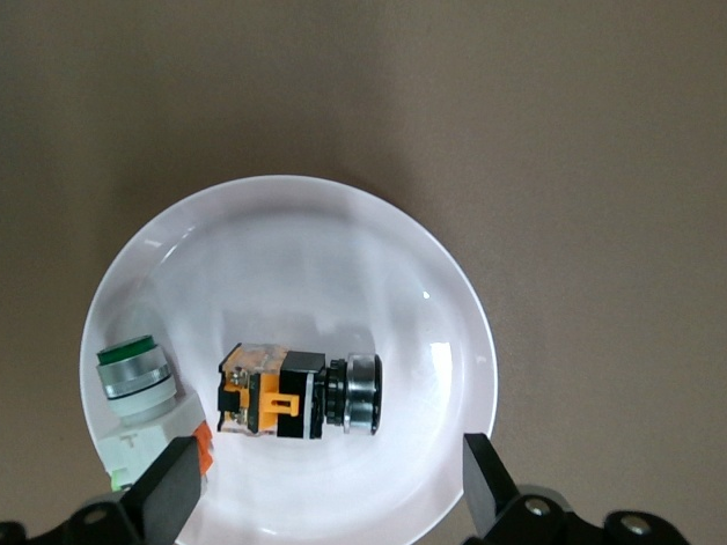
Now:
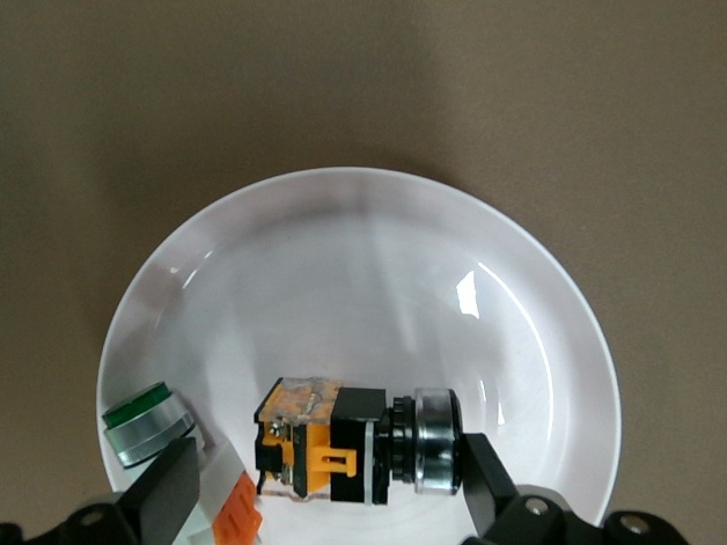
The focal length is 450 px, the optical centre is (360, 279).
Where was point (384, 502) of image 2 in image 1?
[319, 437]
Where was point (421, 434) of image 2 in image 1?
[350, 386]
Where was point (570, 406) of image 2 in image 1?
[465, 373]
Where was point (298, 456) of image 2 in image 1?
[252, 399]
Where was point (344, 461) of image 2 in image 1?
[289, 404]
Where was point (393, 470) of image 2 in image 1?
[327, 413]
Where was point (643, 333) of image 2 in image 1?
[524, 321]
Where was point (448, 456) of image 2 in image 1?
[369, 403]
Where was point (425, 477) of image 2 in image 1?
[351, 420]
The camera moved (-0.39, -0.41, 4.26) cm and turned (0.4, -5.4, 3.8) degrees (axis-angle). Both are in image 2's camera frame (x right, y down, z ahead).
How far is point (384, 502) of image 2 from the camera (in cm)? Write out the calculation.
Same point in image 1: (319, 437)
Lens distortion: small
Corrected for the turn = (319, 437) rotated by (-0.4, 5.4, -3.8) degrees = (372, 441)
Parallax in y = 441 - 502 = -61 px
Pixels from centre = 441 - 279 = 162 px
Depth = (focal length * move down - pixels from centre * move ahead) / parallax = (450 * (-0.41) - 162 * 4.26) / (-61) = (-184.5 - 690.12) / (-61) = -874.62 / (-61) = 14.3 cm
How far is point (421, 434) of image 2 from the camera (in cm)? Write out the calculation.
Same point in image 1: (350, 386)
Lens distortion: small
Corrected for the turn = (350, 386) rotated by (-0.4, 5.4, -3.8) degrees = (400, 389)
Parallax in y = 389 - 434 = -45 px
Pixels from centre = 389 - 279 = 110 px
Depth = (focal length * move down - pixels from centre * move ahead) / parallax = (450 * (-0.41) - 110 * 4.26) / (-45) = (-184.5 - 468.6) / (-45) = -653.1 / (-45) = 14.5 cm
